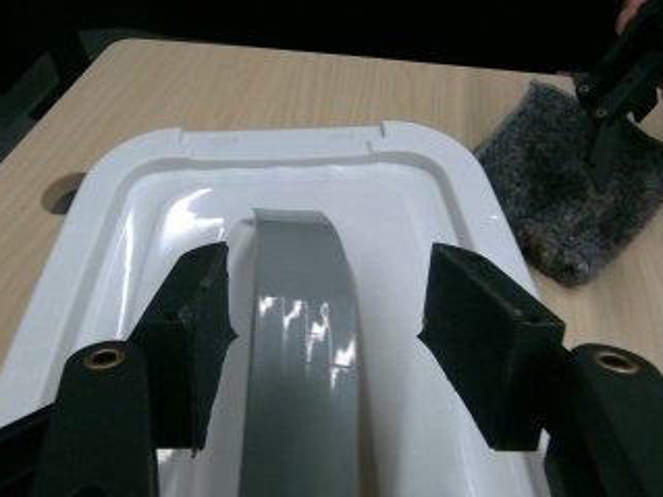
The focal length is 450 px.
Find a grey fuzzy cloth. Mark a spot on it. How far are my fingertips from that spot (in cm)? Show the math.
Where the fingertips would meet: at (327, 277), depth ≈ 11.4 cm
Grey fuzzy cloth: at (574, 223), depth ≈ 29.8 cm
Ahead = object depth − fingertip depth = 29.8 − 11.4 = 18.4 cm
Right of the fingertips ≈ 18.0 cm
Down from the fingertips ≈ -2.4 cm
Straight-line distance = √(ahead² + right² + down²) = √(18.4² + 18.0² + (-2.4)²) = 25.9 cm
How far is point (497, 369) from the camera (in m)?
0.073
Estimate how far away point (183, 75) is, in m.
0.477
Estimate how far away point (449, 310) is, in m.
0.089
